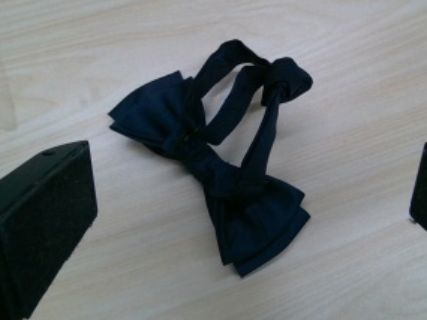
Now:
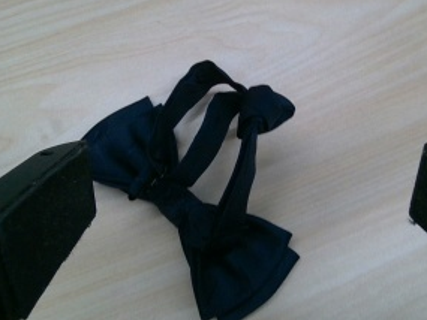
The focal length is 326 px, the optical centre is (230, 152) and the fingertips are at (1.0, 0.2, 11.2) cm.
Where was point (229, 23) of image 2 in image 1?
[253, 12]
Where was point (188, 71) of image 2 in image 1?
[217, 48]
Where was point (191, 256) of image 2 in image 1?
[214, 207]
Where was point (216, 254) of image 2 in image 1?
[237, 207]
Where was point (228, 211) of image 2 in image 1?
[250, 169]
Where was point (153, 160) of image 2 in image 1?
[184, 123]
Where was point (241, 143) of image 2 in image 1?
[265, 110]
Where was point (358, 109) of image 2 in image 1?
[365, 93]
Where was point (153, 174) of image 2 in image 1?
[184, 135]
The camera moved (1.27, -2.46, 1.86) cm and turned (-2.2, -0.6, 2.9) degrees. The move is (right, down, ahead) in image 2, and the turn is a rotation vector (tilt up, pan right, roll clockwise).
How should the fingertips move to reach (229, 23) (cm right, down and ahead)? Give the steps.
Match in image 1: (253, 12)
Lens distortion: small
Without the rotation = (253, 12) rotated by (2.2, 0.6, -2.9) degrees = (249, -4)
Shift in y = -4 − 23 = -27 px
Pixels from centre = -4 − 152 = -156 px
Depth = (focal length × move down − pixels from centre × move ahead) ÷ shift = (326 × (-2.46) − (-156) × 1.86) ÷ (-27) = (-801.96 − (-290.16)) ÷ (-27) = -511.8 ÷ (-27) = 19.0 cm
Right of the camera = (x − centre x) × depth ÷ focal length = (229 − 230) × 19.0 ÷ 326 = -0.1 cm
Down from the camera = (y − centre y) × depth ÷ focal length = (23 − 152) × 19.0 ÷ 326 = -7.5 cm
From the fingertips = (right, down, depth) − fingertips = (-0.1, -7.5, 19.0) − (1.0, 0.2, 11.2) = (-1.1, -7.7, 7.8) cm
Between the fingers? no
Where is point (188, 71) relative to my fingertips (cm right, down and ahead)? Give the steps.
Match in image 1: (217, 48)
Lens distortion: small
Without the rotation = (217, 48) rotated by (2.2, 0.6, -2.9) degrees = (215, 35)
Shift in y = 35 − 71 = -36 px
Pixels from centre = 35 − 152 = -117 px
Depth = (focal length × move down − pixels from centre × move ahead) ÷ shift = (326 × (-2.46) − (-117) × 1.86) ÷ (-36) = (-801.96 − (-217.62)) ÷ (-36) = -584.34 ÷ (-36) = 16.2 cm
Right of the camera = (x − centre x) × depth ÷ focal length = (188 − 230) × 16.2 ÷ 326 = -2.1 cm
Down from the camera = (y − centre y) × depth ÷ focal length = (71 − 152) × 16.2 ÷ 326 = -4.0 cm
From the fingertips = (right, down, depth) − fingertips = (-2.1, -4.0, 16.2) − (1.0, 0.2, 11.2) = (-3.1, -4.2, 5.0) cm
Between the fingers? no
